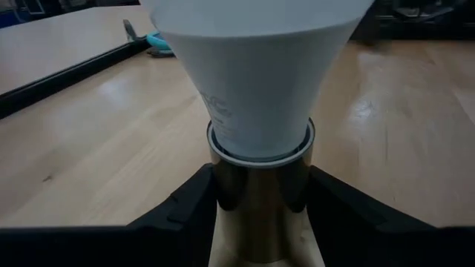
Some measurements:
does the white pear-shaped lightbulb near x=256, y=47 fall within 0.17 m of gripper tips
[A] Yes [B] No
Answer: A
